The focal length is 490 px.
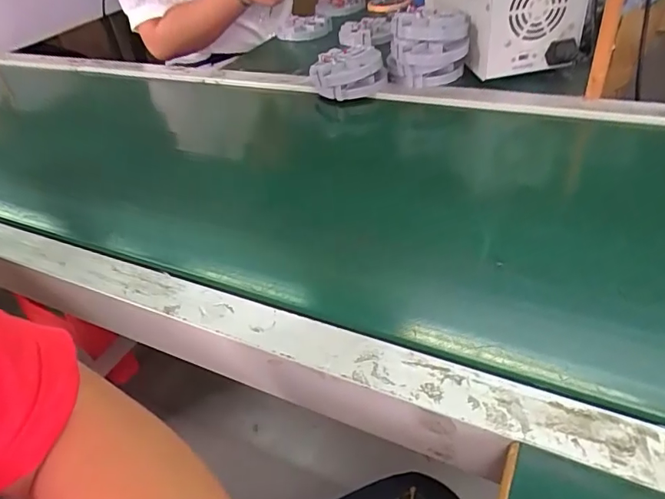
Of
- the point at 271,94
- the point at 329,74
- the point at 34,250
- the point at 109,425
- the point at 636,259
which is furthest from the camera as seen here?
the point at 636,259

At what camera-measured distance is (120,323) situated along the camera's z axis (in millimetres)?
453

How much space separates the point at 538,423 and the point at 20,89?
4.218 feet

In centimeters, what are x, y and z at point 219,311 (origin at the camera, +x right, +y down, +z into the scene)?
(-9.0, 4.9, 39.0)

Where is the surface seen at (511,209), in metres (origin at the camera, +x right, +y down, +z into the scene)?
(0.330, -0.073, 0.903)

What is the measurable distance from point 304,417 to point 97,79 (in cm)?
87.1

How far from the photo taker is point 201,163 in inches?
41.73

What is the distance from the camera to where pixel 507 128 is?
70.8cm

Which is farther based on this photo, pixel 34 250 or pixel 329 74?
pixel 329 74

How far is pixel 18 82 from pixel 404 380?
1.206 metres

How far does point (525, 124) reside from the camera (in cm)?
69.6

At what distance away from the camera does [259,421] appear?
1.151 meters

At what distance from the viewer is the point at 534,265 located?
39.69 inches

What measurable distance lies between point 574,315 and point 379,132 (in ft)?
2.022

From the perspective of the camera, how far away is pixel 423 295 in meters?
1.129

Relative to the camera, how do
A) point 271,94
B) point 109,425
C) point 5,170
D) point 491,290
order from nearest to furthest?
point 109,425 < point 271,94 < point 491,290 < point 5,170

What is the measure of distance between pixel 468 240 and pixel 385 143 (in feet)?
1.051

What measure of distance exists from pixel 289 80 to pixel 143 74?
0.343 meters

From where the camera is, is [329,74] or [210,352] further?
[329,74]

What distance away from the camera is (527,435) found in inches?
11.25

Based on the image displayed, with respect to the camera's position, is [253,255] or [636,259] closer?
[636,259]

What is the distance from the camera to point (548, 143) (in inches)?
28.96

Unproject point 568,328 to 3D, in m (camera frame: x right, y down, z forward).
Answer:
(0.509, 0.171, 1.052)
